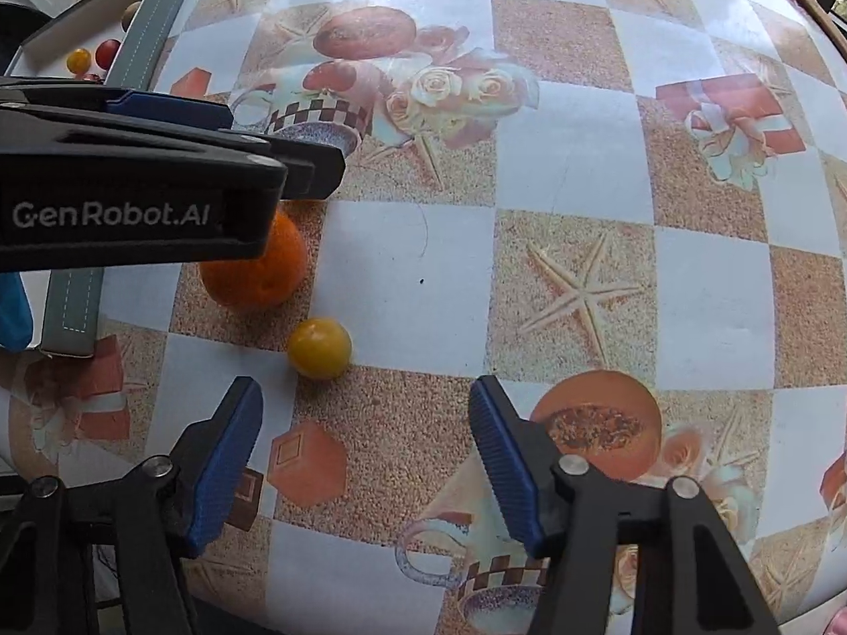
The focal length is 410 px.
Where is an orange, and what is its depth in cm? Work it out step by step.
Position in the image: (245, 284)
Endpoints: (215, 301), (303, 239)
Span in the image = sqrt((303 - 215)^2 + (301 - 239)^2) = 108 px
Physical span ≈ 3.7 cm
Depth = focal length * physical span / span in the image = 410 * 3.7 / 108 = 14.0 cm
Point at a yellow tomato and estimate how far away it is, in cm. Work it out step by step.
Position in the image: (319, 344)
Endpoints: (287, 348), (351, 348)
Span in the image = 351 - 287 = 64 px
Physical span ≈ 2.1 cm
Depth = focal length * physical span / span in the image = 410 * 2.1 / 64 = 13.5 cm
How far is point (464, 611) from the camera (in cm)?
10.7
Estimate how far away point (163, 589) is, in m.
0.044
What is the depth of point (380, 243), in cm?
15.4
